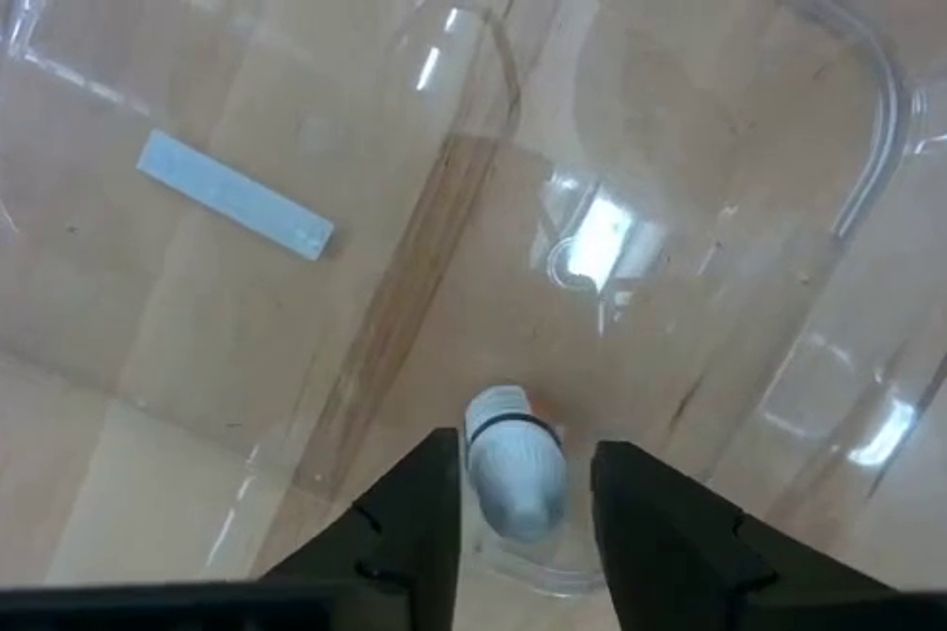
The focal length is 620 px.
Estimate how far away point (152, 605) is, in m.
0.035
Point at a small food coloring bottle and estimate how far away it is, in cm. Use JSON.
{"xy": [512, 461], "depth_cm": 10.4}
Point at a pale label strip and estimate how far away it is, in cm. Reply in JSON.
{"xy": [234, 196], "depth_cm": 12.9}
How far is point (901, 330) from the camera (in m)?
0.142
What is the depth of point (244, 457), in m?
0.141
